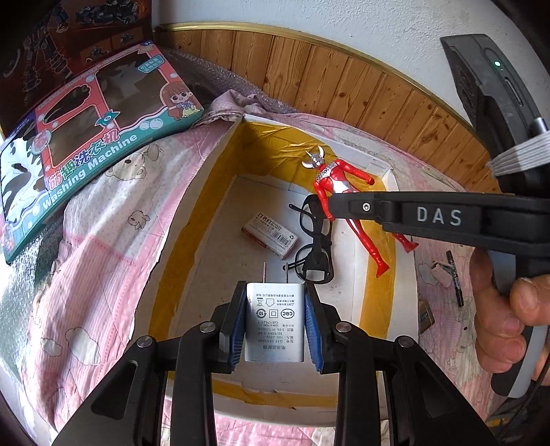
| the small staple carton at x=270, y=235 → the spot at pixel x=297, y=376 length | 187 mm |
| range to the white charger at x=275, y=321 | 101 mm |
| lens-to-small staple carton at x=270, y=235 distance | 282 mm |
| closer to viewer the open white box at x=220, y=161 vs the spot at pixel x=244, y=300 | the spot at pixel x=244, y=300 |
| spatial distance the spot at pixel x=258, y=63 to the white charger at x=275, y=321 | 550 mm |
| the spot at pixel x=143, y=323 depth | 125 mm |
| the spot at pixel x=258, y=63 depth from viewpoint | 396 mm |
